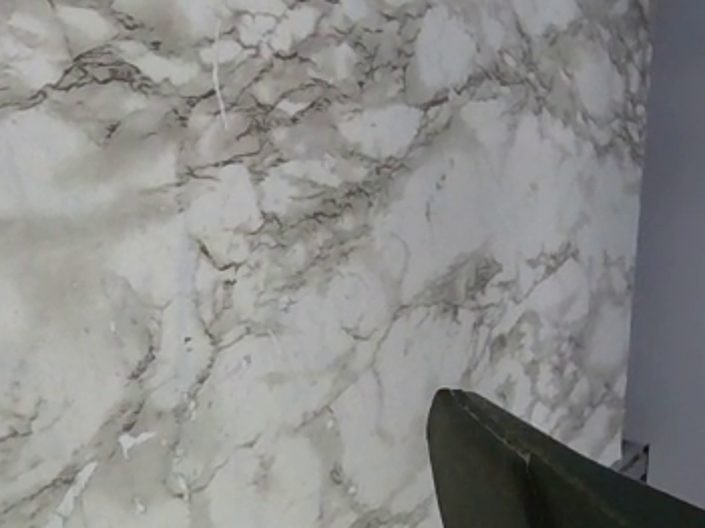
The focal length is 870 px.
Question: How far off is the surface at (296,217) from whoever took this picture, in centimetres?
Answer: About 38.1 cm.

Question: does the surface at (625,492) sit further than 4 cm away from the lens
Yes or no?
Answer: Yes.

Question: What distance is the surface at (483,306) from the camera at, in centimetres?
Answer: About 55.4 cm.

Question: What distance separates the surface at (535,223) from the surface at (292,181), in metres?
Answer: About 0.281 m.

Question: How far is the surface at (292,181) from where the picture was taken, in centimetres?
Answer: About 37.5 cm.

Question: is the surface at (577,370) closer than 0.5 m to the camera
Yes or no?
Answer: No.

